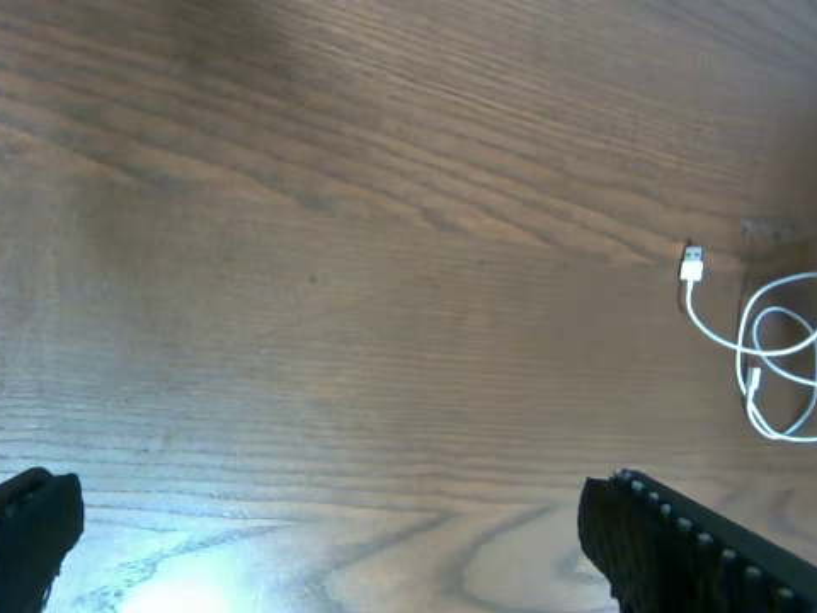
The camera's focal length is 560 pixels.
[request] Would the hand remain short of the small plug at (x=693, y=254) following a 0.68 m forward move along its axis? (yes/no)
[reply] No
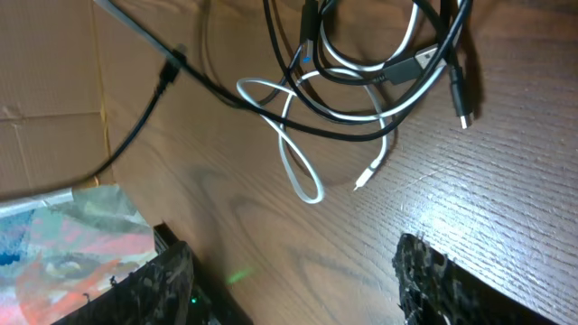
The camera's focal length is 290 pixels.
[request] Would the hand remain short of the small plug at (x=456, y=73) following a 0.04 m forward move along its axis? (yes/no)
[reply] Yes
